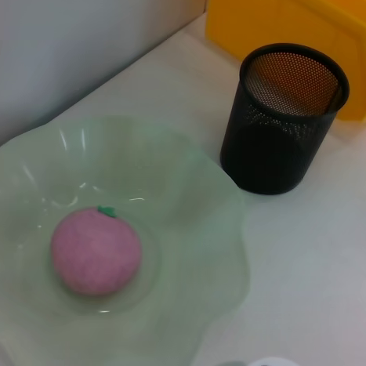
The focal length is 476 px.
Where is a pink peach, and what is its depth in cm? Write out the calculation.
Pixel: (95, 251)
Endpoints: (63, 219), (125, 284)
Size in the image = √((125 - 63)² + (284 - 219)²) = 90 px
Physical size ≈ 6.6 cm
Distance from the camera = focal length · physical size / size in the image = 476 · 6.6 / 90 = 34.9 cm
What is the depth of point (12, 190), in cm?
38.7
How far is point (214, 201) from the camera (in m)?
0.381
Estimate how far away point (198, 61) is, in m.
0.538
